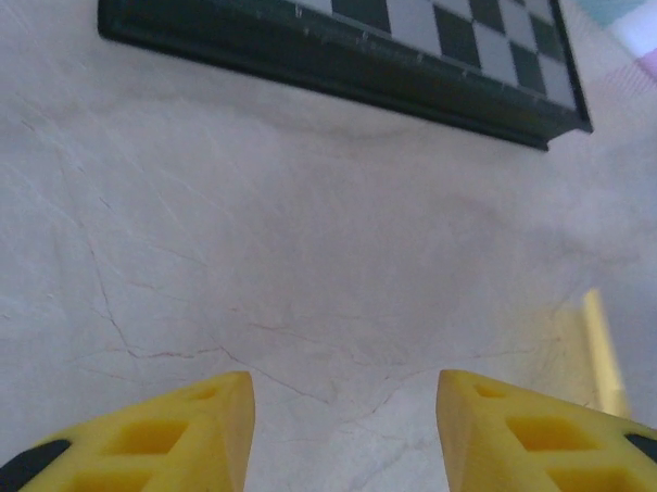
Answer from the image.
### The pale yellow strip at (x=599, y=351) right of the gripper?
Yes

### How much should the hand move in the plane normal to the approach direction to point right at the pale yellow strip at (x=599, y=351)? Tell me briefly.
Move 0.217 m to the right and 0.172 m down.

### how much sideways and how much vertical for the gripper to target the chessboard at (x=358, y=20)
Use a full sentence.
The in-plane displacement between the gripper axis and the chessboard at (x=358, y=20) amounts to 0.009 m to the right and 0.075 m up.

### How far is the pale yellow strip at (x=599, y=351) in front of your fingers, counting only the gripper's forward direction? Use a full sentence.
The forward offset of the pale yellow strip at (x=599, y=351) from the gripper's fingertips along the gripper's axis is 0.206 m.

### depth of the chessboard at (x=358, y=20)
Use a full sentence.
The z-distance from the camera to the chessboard at (x=358, y=20) is 0.223 m.

